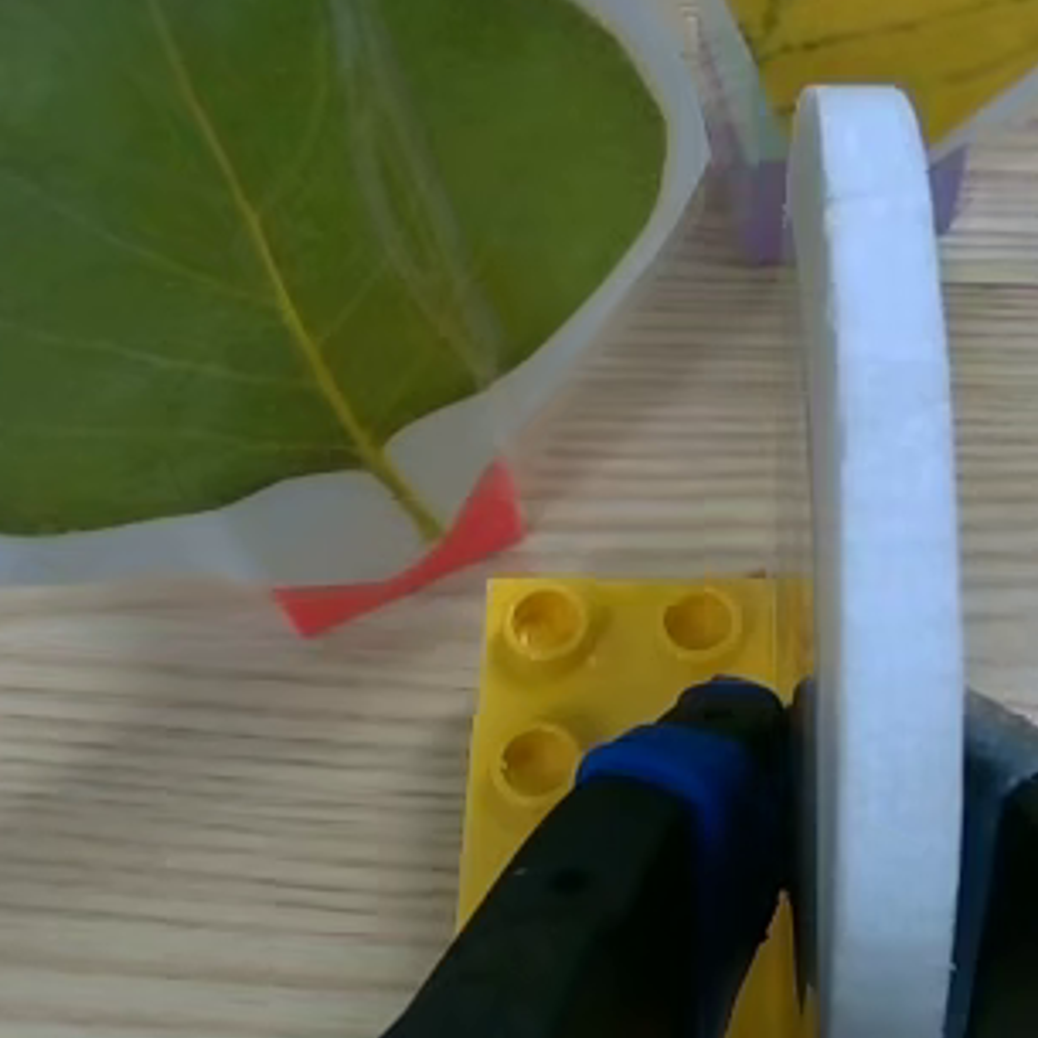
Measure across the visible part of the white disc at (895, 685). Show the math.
Real size ≈ 1.1 cm
Edge pixels: (815, 687), (961, 685)
Size in pixels = √((961 - 815)² + (687 - 685)²) = 146 px
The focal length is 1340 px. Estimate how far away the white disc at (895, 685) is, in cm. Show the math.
Depth = focal length · real size / size in pixels = 1340 · 1.1 / 146 = 10.1 cm
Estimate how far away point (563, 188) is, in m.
0.124
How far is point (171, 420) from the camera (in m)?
0.122
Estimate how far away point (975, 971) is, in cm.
13.1
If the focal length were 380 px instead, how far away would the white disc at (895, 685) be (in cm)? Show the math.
Depth = focal length · real size / size in pixels = 380 · 1.1 / 146 = 2.9 cm
